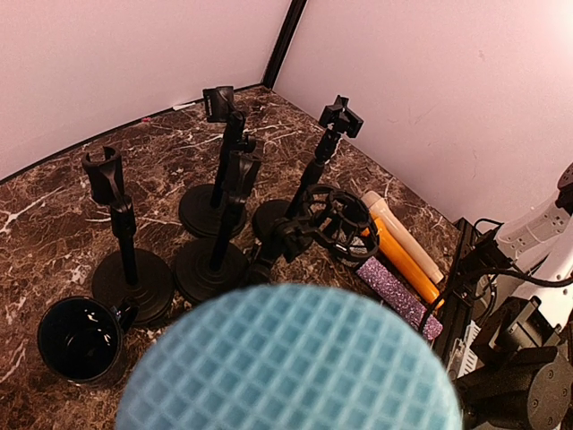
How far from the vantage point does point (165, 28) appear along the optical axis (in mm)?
504

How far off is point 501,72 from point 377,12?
0.35m

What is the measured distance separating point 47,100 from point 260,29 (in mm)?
570

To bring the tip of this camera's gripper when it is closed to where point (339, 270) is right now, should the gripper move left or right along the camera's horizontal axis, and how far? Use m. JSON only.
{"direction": "right", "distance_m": 0.100}

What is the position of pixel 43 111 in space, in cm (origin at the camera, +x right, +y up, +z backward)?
(-40.9, 18.2, -40.3)

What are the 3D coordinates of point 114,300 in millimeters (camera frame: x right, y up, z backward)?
(-202, -103, -331)

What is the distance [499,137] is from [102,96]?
89.7 centimetres

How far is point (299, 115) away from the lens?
82.0 cm

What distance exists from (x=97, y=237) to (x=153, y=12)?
1.367 feet

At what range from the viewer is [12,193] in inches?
14.80

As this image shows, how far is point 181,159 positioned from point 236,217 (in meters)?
0.29

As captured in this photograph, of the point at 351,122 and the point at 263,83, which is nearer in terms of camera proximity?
the point at 351,122

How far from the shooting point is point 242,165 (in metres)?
0.32

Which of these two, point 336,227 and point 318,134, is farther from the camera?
point 318,134

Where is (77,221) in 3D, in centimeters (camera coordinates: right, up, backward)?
(-30.4, -0.8, -39.6)

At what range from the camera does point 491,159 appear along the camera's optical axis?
25.52 inches

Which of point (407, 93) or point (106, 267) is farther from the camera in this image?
point (407, 93)

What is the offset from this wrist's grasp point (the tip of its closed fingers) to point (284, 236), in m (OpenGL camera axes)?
(0.002, 0.037, -0.165)

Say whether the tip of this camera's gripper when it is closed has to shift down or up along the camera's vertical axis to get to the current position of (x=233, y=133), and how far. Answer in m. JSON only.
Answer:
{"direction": "up", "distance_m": 0.157}

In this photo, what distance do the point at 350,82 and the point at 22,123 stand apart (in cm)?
79.0

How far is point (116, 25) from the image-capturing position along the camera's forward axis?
41.5 cm

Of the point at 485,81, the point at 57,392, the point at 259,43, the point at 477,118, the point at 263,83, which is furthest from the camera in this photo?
the point at 263,83

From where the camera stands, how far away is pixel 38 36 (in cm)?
31.0

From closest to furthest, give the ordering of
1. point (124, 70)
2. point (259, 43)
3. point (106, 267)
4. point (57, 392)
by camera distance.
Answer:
point (57, 392)
point (106, 267)
point (124, 70)
point (259, 43)

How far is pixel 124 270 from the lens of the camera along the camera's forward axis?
12.97 inches

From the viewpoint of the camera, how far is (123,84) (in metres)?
0.52

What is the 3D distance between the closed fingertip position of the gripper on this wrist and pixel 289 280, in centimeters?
37.1
